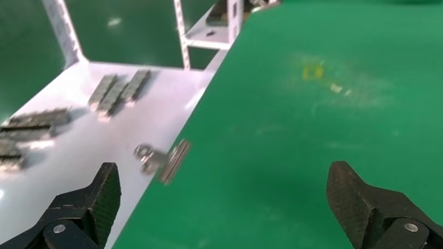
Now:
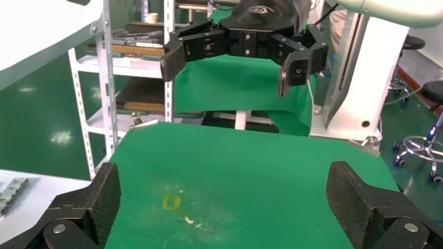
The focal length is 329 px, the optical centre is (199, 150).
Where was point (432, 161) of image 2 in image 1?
out of view
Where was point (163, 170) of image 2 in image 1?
[297, 44]
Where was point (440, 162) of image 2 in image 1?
out of view
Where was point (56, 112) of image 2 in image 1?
[150, 36]
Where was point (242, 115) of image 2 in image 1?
hidden
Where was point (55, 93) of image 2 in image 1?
[147, 19]
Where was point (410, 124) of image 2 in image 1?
out of view
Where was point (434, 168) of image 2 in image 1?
out of view
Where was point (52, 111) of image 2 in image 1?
[146, 36]
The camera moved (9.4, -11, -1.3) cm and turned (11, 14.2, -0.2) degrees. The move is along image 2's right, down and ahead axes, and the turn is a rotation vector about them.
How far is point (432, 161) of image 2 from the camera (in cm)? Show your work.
Same point in image 1: out of view, so can't triangulate
Depth by eye ≈ 230.6 cm
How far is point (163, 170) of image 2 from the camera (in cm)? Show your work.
Same point in image 1: (297, 44)
Lens distortion: small
Corrected for the turn = (297, 44) rotated by (-11, -14.2, 0.2) degrees = (211, 114)
Disparity in y = 114 − 170 = -56 px
Pixels from centre = 114 − 150 = -36 px
Depth = (focal length × move down − pixels from centre × move ahead) / disparity = (329 × (-11) − (-36) × (-1.3)) / (-56) = (-3619 − 46.8) / (-56) = -3665.8 / (-56) = 65.5 cm
